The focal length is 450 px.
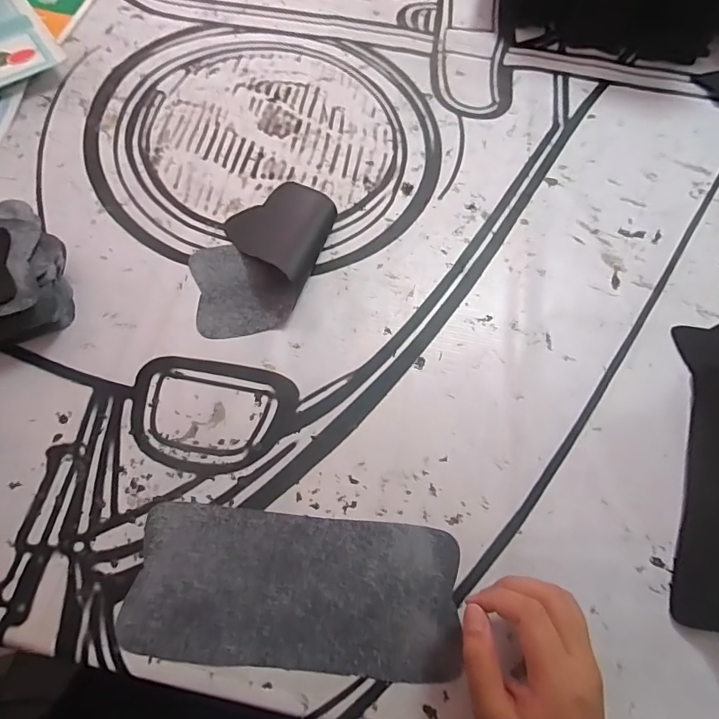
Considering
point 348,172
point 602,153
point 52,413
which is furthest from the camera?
point 602,153

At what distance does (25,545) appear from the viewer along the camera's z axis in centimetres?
30.7

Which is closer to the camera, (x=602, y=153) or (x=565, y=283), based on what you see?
(x=565, y=283)

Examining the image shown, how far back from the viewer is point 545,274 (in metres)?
0.462

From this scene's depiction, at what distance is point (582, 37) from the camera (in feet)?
2.103

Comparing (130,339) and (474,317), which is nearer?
(130,339)

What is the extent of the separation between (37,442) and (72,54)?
462 mm

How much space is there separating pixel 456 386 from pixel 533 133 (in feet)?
1.106

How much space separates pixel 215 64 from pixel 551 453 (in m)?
0.560

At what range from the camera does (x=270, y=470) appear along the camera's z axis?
34.9 cm

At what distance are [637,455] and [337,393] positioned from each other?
253 mm

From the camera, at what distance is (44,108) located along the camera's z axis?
0.483m

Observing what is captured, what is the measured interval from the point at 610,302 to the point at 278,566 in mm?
386

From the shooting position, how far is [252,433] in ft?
1.179

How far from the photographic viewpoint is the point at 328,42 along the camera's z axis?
582mm

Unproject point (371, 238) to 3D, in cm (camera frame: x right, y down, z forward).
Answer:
(1.1, -12.0, 45.7)

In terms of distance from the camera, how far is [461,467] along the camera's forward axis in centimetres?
37.0

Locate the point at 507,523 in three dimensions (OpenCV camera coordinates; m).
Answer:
(0.112, 0.125, 0.351)

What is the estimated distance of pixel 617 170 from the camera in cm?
53.9

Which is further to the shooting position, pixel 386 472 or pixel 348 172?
pixel 348 172

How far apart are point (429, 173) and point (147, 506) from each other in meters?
0.427

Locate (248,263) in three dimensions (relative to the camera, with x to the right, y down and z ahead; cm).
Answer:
(-10.5, -8.9, 42.3)

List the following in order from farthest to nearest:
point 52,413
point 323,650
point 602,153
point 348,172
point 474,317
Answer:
point 602,153
point 348,172
point 474,317
point 52,413
point 323,650
